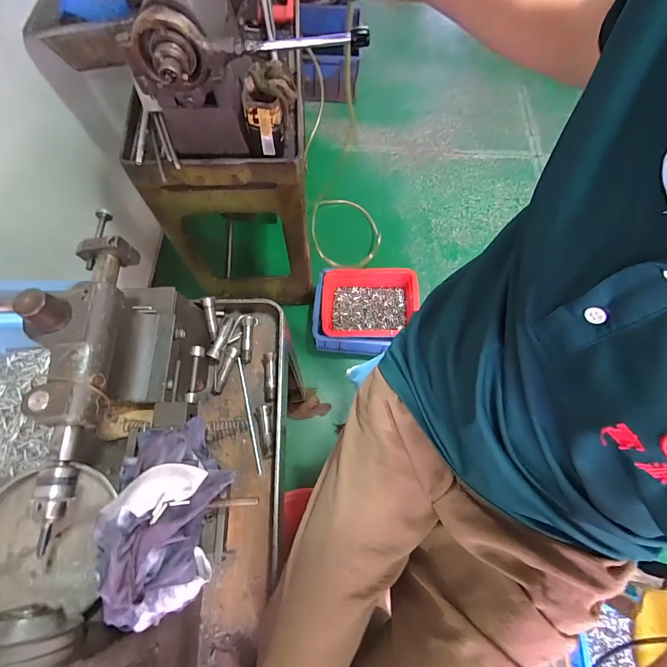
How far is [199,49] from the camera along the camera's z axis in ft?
1.842

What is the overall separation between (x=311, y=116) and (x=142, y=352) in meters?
1.700

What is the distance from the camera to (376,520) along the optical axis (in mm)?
405

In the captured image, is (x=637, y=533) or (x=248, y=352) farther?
(x=248, y=352)

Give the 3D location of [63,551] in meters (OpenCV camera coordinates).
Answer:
(-0.274, 0.222, 0.374)

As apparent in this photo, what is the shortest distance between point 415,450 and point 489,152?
1.776 m

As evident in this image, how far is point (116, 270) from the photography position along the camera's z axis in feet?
1.400

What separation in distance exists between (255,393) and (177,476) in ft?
0.890

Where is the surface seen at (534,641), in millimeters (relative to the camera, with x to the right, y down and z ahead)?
(193, 297, 354)

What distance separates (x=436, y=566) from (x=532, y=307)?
327mm

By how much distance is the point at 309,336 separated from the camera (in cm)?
139.0

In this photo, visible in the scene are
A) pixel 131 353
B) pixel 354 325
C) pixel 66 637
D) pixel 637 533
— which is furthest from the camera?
pixel 354 325

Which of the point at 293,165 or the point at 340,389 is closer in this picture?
the point at 293,165

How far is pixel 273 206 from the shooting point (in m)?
0.887

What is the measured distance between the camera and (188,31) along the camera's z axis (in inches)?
21.41

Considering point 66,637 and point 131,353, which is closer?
point 66,637

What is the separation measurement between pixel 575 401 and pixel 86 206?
127.6 centimetres

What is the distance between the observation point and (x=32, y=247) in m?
0.954

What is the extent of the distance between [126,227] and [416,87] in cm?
149.9

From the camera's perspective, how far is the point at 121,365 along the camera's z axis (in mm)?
447

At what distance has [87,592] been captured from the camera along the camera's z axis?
36.5 centimetres

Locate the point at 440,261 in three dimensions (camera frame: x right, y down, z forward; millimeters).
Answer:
(426, -286, 1468)

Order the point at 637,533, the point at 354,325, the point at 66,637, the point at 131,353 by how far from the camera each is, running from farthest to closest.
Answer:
the point at 354,325, the point at 131,353, the point at 637,533, the point at 66,637
